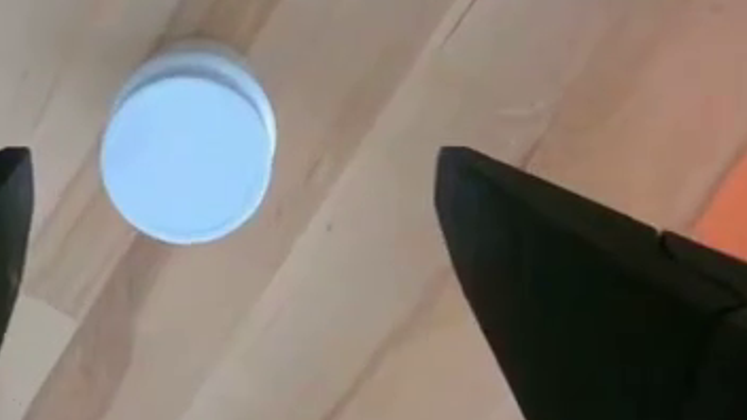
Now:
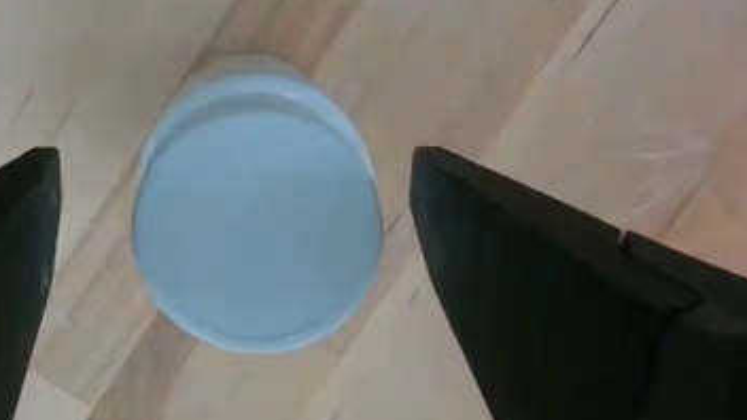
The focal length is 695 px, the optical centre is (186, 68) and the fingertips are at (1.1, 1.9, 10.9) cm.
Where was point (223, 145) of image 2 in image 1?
[166, 103]
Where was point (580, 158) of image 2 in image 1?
[457, 114]
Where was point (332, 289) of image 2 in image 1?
[239, 202]
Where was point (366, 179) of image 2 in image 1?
[266, 135]
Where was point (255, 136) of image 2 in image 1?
[187, 97]
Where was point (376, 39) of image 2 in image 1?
[295, 24]
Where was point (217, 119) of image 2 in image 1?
[161, 86]
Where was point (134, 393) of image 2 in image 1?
[114, 307]
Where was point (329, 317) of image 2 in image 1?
[241, 217]
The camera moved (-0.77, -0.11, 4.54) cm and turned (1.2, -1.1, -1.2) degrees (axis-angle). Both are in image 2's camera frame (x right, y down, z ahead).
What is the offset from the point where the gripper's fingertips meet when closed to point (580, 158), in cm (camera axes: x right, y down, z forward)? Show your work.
In image 1: (457, 114)
Lens distortion: small
Corrected for the turn = (457, 114) rotated by (-1.2, 1.1, 1.2) degrees = (472, 135)
Parallax in x = 472 - 580 = -108 px
Pixels from centre = 472 - 186 = 286 px
Depth = (focal length * move right - pixels from centre * move ahead) / parallax = (695 * (-0.77) - 286 * 4.54) / (-108) = (-535.15 - 1298.44) / (-108) = -1833.59 / (-108) = 17.0 cm
Right of the camera ≈ 9.8 cm
Down from the camera ≈ 2.2 cm
From the fingertips = (right, down, depth) - fingertips = (9.8, 2.2, 17.0) - (1.1, 1.9, 10.9) = (8.7, 0.3, 6.1) cm
Is that point where the fingertips would close? no
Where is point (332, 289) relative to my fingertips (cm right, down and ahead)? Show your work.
In image 1: (239, 202)
Lens distortion: small
Corrected for the turn = (239, 202) rotated by (-1.2, 1.1, 1.2) degrees = (250, 219)
Parallax in x = 250 - 332 = -82 px
Pixels from centre = 250 - 186 = 64 px
Depth = (focal length * move right - pixels from centre * move ahead) / parallax = (695 * (-0.77) - 64 * 4.54) / (-82) = (-535.15 - 290.56) / (-82) = -825.71 / (-82) = 10.1 cm
Right of the camera = (x - centre x) * depth / focal length = (332 - 186) * 10.1 / 695 = 2.1 cm
Down from the camera = (y - centre y) * depth / focal length = (289 - 68) * 10.1 / 695 = 3.2 cm
From the fingertips = (right, down, depth) - fingertips = (2.1, 3.2, 10.1) - (1.1, 1.9, 10.9) = (1.0, 1.3, -0.8) cm
Is that point where the fingertips would close? maybe
